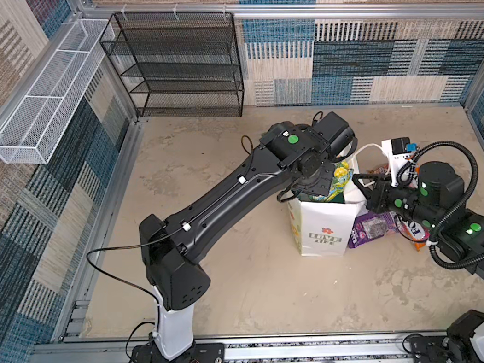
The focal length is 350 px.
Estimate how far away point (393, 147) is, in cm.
67.1
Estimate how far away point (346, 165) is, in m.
0.77
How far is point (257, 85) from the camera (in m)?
1.21
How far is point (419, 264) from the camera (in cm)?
88.7
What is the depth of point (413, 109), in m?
1.24
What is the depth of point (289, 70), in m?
1.17
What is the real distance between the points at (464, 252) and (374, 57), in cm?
74.9
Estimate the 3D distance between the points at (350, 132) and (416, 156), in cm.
15.3
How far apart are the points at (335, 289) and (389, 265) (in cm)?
15.4
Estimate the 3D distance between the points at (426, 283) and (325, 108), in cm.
66.2
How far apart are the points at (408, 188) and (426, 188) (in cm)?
8.5
